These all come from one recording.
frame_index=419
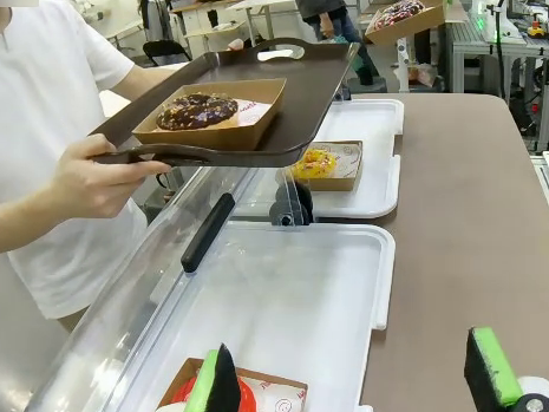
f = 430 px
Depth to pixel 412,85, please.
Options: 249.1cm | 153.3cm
249.1cm
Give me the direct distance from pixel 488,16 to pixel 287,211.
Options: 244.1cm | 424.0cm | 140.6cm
244.1cm
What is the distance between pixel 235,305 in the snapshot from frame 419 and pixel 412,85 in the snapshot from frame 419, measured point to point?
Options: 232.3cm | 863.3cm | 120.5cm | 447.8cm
232.3cm
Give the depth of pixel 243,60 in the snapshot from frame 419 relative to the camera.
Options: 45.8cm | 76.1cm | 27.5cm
76.1cm
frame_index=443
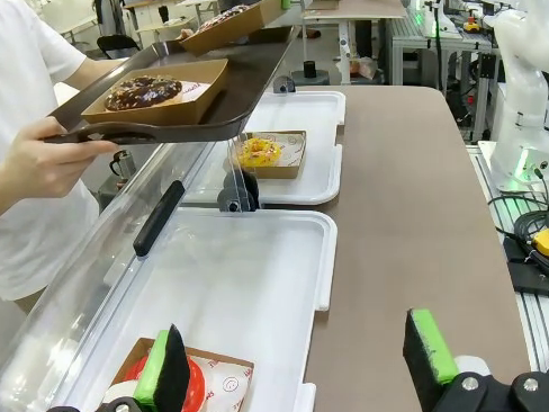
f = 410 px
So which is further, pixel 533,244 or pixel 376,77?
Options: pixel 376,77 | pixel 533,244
pixel 376,77
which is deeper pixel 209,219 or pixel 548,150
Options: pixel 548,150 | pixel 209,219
pixel 548,150
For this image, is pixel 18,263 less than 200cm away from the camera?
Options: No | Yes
Yes
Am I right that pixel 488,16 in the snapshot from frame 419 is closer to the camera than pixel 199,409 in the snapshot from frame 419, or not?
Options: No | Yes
No
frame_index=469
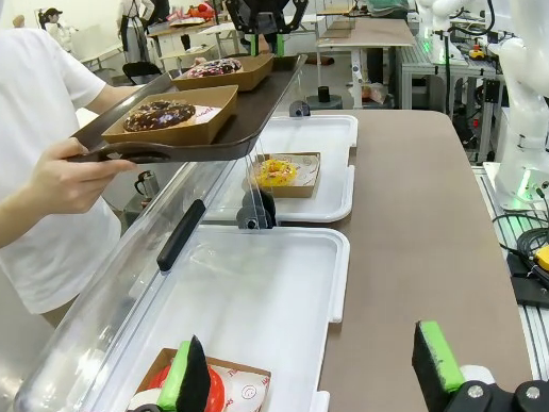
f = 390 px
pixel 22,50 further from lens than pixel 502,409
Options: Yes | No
Yes
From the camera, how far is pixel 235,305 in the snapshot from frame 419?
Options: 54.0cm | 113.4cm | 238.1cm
54.0cm
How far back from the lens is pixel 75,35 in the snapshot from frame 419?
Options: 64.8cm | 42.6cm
64.8cm
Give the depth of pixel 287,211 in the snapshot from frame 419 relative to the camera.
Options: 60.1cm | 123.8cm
60.1cm
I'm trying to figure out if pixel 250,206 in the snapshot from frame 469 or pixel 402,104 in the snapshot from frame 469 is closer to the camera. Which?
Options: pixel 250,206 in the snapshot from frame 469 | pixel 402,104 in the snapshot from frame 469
pixel 250,206 in the snapshot from frame 469
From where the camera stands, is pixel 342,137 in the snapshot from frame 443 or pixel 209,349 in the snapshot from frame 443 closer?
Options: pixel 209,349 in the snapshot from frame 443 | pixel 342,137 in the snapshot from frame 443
pixel 209,349 in the snapshot from frame 443
